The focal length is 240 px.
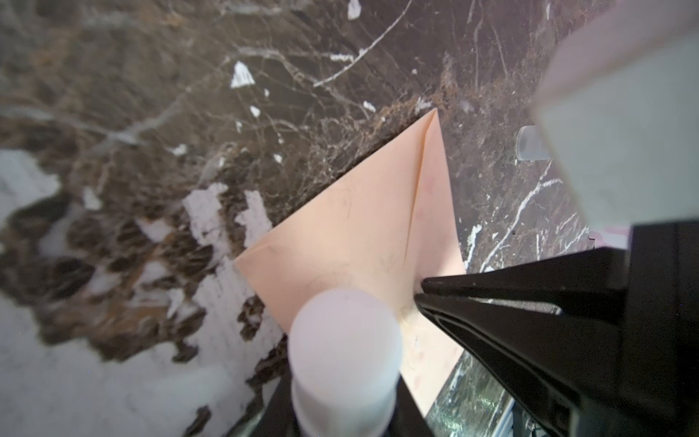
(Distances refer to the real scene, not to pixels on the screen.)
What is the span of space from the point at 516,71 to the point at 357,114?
16.2 centimetres

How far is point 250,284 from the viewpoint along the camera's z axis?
0.081 metres

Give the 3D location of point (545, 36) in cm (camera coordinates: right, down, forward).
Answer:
(17.2, -14.2, 20.5)

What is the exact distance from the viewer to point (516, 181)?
8.16 inches

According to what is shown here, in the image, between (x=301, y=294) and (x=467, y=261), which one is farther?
(x=467, y=261)

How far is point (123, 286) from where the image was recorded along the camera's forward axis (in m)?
0.062

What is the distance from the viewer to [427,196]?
0.132m

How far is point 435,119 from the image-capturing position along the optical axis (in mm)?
128

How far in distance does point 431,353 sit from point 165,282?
0.151m

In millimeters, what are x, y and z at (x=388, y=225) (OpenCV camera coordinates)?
(23, 3, 116)

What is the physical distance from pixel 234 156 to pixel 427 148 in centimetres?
9.6

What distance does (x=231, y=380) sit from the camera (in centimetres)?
8.2

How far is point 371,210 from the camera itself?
0.107 m

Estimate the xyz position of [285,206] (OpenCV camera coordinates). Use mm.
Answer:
(-19, -4, 85)

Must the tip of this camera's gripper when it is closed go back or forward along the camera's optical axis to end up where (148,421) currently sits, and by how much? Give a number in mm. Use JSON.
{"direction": "back", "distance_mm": 25}

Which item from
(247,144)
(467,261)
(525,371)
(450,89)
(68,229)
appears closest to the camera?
(68,229)

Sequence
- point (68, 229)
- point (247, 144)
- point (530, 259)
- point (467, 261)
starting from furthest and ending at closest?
point (530, 259), point (467, 261), point (247, 144), point (68, 229)

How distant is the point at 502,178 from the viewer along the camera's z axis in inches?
7.49

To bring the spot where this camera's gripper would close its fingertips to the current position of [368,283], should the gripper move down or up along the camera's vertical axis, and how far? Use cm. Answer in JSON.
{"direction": "up", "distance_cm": 2.2}

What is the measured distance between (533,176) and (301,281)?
0.250 metres

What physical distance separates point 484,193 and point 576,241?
0.355 m

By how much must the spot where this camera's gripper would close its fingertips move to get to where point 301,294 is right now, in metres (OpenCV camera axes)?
(-0.014, -0.024, -0.001)

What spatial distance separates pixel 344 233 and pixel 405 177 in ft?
0.137

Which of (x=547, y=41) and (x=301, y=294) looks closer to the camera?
(x=301, y=294)

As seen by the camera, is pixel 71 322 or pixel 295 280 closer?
pixel 71 322

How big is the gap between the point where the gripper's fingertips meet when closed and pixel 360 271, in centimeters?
3.4

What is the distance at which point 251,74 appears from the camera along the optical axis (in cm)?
7.3
